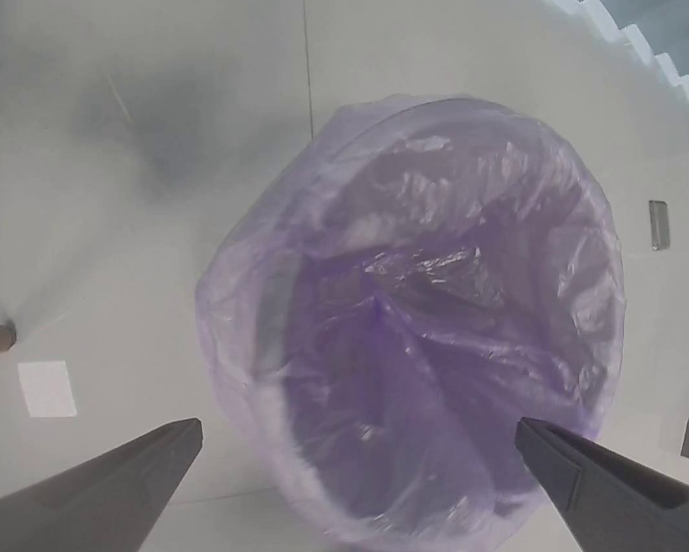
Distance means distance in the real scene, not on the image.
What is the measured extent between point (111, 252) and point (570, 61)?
81.8cm

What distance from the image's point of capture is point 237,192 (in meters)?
0.338

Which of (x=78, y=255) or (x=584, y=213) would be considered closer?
(x=584, y=213)

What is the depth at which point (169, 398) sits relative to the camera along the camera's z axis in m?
0.320

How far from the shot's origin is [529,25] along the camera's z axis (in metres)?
0.474

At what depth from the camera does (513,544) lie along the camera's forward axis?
48.0cm

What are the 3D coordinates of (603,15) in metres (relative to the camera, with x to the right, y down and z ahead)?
(0.623, -0.623, 0.542)

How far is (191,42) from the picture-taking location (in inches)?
12.37

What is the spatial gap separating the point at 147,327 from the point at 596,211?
1.285ft

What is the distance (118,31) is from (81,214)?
0.714 feet

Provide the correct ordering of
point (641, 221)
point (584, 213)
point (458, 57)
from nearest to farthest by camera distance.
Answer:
point (584, 213), point (458, 57), point (641, 221)

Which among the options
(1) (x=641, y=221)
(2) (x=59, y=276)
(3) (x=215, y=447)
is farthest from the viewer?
(1) (x=641, y=221)

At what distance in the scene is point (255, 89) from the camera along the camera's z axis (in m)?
0.339

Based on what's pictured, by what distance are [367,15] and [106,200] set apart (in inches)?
15.55

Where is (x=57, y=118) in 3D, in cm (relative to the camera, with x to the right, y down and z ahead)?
(-31.2, -16.6, 27.4)

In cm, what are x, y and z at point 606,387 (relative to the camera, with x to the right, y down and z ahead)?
(16.3, 7.1, 17.1)

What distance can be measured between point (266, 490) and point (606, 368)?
14.35 inches

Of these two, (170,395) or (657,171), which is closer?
(170,395)

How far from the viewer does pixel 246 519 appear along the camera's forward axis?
0.343 meters

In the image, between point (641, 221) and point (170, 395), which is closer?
point (170, 395)

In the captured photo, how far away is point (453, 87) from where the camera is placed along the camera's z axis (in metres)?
0.418

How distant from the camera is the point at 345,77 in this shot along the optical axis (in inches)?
14.60

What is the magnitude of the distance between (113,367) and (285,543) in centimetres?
29.7
